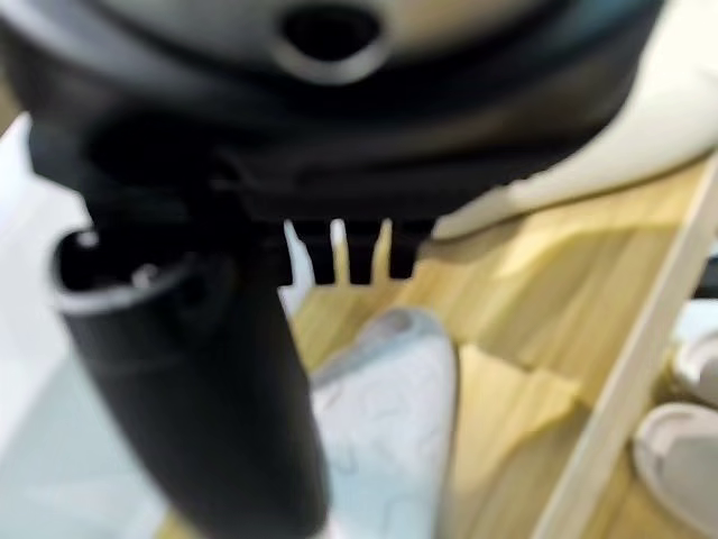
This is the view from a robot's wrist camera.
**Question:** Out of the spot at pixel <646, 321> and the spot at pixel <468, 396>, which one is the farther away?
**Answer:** The spot at pixel <468, 396>.

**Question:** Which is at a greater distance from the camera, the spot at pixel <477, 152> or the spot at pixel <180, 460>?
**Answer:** The spot at pixel <180, 460>.

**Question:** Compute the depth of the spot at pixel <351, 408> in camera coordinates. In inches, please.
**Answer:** Roughly 6 in.

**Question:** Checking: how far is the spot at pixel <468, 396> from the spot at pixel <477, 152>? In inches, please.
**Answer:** Roughly 6 in.

